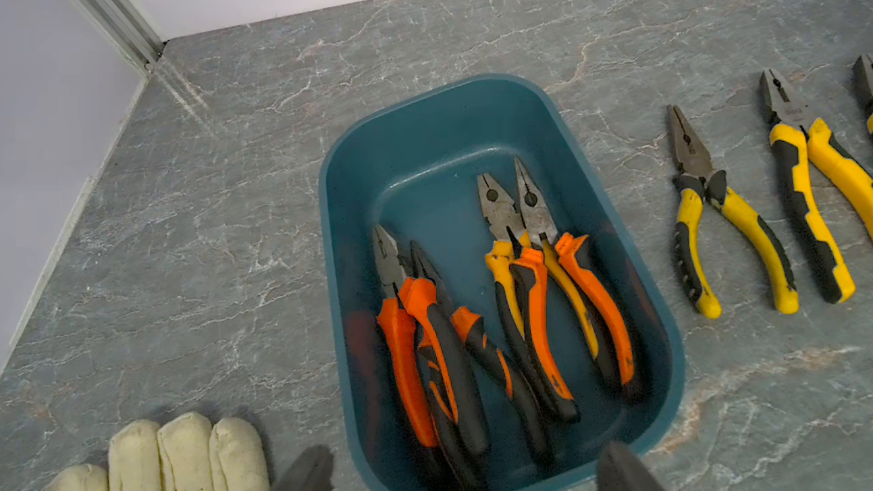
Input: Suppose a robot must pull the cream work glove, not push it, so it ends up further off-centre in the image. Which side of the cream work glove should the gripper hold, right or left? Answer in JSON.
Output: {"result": "left"}
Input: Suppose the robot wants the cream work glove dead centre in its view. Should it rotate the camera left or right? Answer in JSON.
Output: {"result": "left"}
